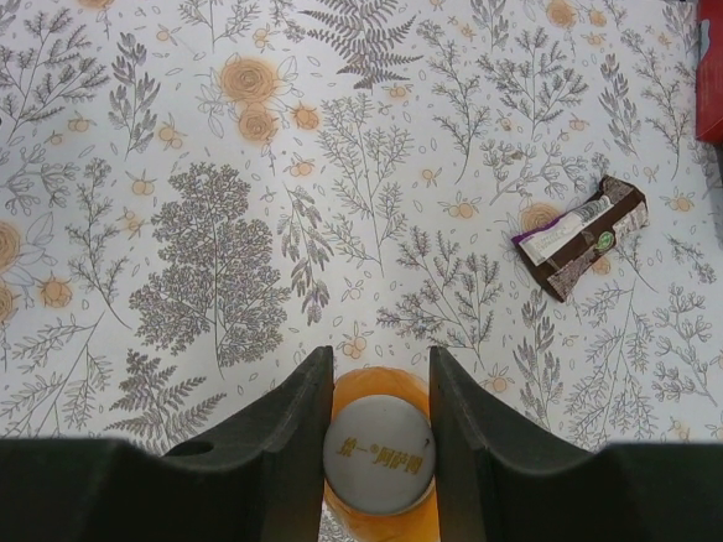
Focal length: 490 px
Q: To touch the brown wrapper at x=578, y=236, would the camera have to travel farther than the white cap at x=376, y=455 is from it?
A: yes
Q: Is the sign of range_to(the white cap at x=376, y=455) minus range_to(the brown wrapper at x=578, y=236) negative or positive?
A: negative
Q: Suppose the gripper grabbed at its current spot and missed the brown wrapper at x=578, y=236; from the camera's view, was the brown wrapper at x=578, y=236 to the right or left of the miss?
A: right
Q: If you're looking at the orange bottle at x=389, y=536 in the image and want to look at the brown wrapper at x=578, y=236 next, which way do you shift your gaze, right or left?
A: right
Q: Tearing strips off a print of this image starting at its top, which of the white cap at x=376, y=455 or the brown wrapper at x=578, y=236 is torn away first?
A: the brown wrapper
